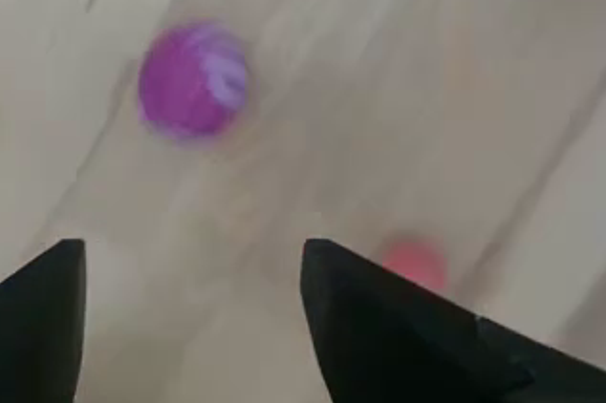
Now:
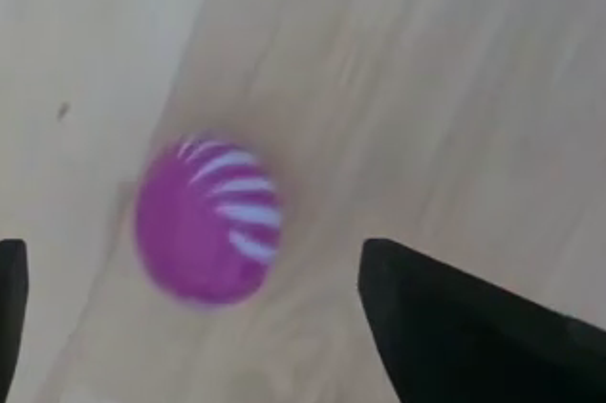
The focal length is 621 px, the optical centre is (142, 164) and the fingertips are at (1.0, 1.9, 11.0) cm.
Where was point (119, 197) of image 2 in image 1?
[125, 71]
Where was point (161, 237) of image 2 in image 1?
[157, 89]
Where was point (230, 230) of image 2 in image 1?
[208, 77]
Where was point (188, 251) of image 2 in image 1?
[176, 97]
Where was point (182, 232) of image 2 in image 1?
[173, 85]
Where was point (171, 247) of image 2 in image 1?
[163, 95]
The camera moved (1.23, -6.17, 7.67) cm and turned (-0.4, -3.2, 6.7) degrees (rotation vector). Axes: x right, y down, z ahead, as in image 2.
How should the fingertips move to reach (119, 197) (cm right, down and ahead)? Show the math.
In image 1: (125, 71)
Lens distortion: small
Corrected for the turn = (125, 71) rotated by (0.4, 3.2, -6.7) degrees = (149, 67)
Disparity in y = 67 - 197 = -130 px
Pixels from centre = 67 - 164 = -97 px
Depth = (focal length * move down - pixels from centre * move ahead) / disparity = (621 * (-6.17) - (-97) * 7.67) / (-130) = (-3831.57 - (-743.99)) / (-130) = -3087.58 / (-130) = 23.8 cm
Right of the camera = (x - centre x) * depth / focal length = (119 - 142) * 23.8 / 621 = -0.9 cm
Down from the camera = (y - centre y) * depth / focal length = (197 - 164) * 23.8 / 621 = 1.3 cm
Offset = (right, down, depth) - fingertips = (-0.9, 1.3, 23.8) - (1.0, 1.9, 11.0) = (-1.9, -0.6, 12.8) cm
If I closed now, would that point be between the fingertips? no
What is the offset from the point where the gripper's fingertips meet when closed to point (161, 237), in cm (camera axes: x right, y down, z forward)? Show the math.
In image 1: (157, 89)
Lens distortion: small
Corrected for the turn = (157, 89) rotated by (0.4, 3.2, -6.7) degrees = (183, 81)
Disparity in y = 81 - 237 = -156 px
Pixels from centre = 81 - 164 = -83 px
Depth = (focal length * move down - pixels from centre * move ahead) / disparity = (621 * (-6.17) - (-83) * 7.67) / (-156) = (-3831.57 - (-636.61)) / (-156) = -3194.96 / (-156) = 20.5 cm
Right of the camera = (x - centre x) * depth / focal length = (161 - 142) * 20.5 / 621 = 0.6 cm
Down from the camera = (y - centre y) * depth / focal length = (237 - 164) * 20.5 / 621 = 2.4 cm
Offset = (right, down, depth) - fingertips = (0.6, 2.4, 20.5) - (1.0, 1.9, 11.0) = (-0.4, 0.5, 9.5) cm
If I closed now, would that point be between the fingertips? no
